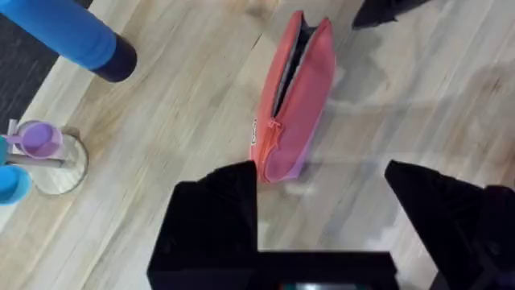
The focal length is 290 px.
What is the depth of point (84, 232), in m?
0.471
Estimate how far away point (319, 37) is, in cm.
36.7
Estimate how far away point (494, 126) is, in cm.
39.4
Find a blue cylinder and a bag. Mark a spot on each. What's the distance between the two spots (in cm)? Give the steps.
Blue cylinder: pixel (56, 20), depth ≈ 35.4 cm
Bag: pixel (301, 72), depth ≈ 35.7 cm
Offset in the image plane ≈ 30.3 cm
Depth offset = 35.7 - 35.4 = 0.3 cm
Total distance = √(offset in the image plane² + depth offset²) = √(30.3² + 0.3²) = 30.3 cm
